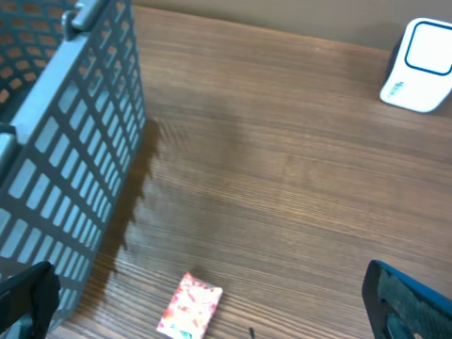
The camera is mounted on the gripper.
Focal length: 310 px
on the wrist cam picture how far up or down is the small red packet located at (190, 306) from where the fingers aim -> 22.3cm down in the tool frame.
